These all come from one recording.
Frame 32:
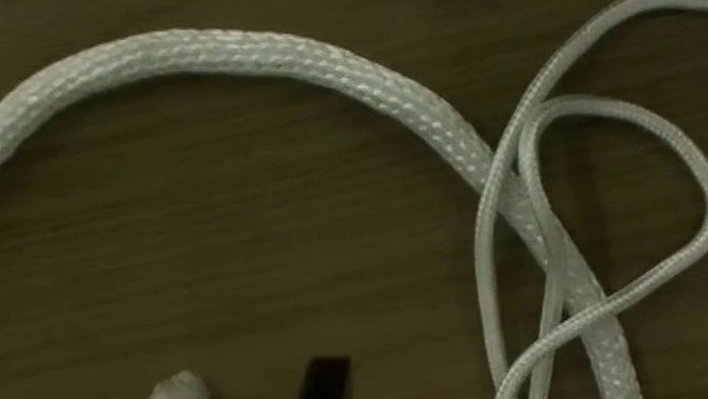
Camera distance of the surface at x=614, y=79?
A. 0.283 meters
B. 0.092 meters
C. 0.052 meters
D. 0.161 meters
A.
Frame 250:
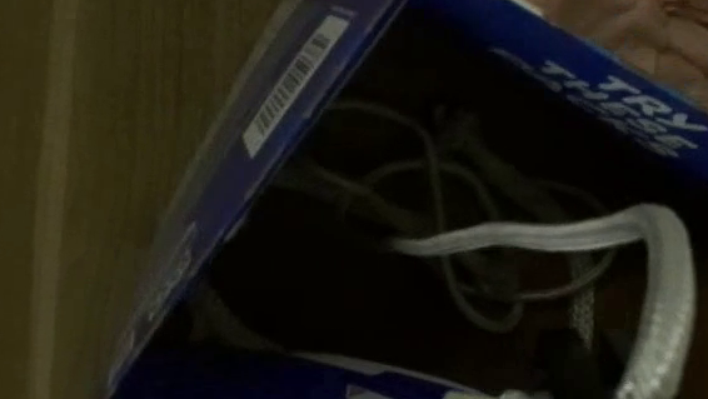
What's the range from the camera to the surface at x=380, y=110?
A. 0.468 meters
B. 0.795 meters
A.
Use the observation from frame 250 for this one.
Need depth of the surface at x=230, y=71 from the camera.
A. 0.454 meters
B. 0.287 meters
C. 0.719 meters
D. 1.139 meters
A.
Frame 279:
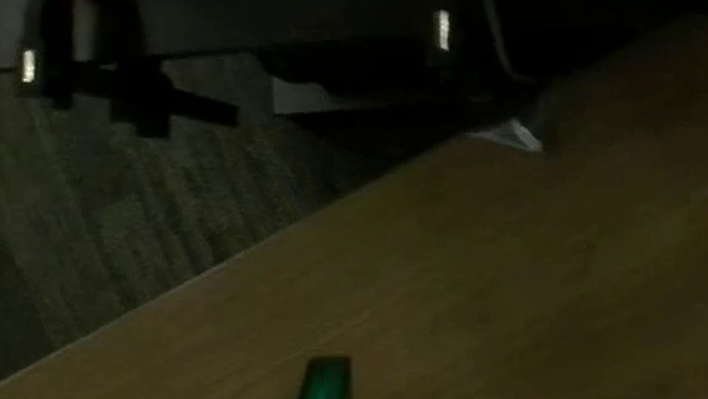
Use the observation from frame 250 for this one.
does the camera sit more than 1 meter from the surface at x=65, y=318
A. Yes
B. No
B.
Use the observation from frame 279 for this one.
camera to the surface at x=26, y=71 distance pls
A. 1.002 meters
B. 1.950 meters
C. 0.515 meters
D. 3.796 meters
C.
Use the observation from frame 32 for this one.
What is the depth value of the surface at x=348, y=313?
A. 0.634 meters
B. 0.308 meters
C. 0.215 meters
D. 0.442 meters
B.
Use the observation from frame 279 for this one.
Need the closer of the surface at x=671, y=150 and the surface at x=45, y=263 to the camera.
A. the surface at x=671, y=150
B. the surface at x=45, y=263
A.
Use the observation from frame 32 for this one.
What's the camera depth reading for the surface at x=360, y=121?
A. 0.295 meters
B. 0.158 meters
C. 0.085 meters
A.
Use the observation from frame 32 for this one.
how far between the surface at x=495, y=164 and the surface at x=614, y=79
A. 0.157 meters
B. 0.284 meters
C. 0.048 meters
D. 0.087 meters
C.
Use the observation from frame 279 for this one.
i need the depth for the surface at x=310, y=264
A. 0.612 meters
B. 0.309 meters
A.
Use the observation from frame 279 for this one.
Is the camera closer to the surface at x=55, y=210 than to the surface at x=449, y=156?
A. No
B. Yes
A.
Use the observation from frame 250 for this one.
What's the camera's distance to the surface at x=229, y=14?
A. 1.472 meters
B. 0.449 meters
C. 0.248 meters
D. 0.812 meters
B.
